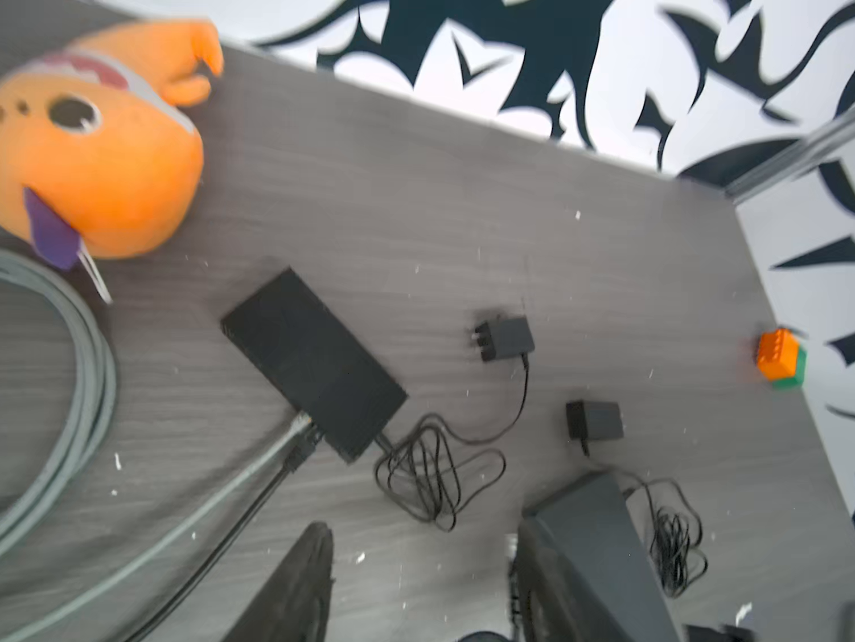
- Is the orange plush toy at (87, 154) sitting left or right of the fingertips?
1: right
2: left
- 2
- What's the z-distance of the switch at (315, 363) from the camera?
1: 3.9 in
2: 2.3 in
3: 11.7 in
4: 6.8 in
- 3
- Tell me how much farther the gripper must advance to line up with the orange plush toy at (87, 154).
1: 6.7 in
2: 10.2 in
- 1
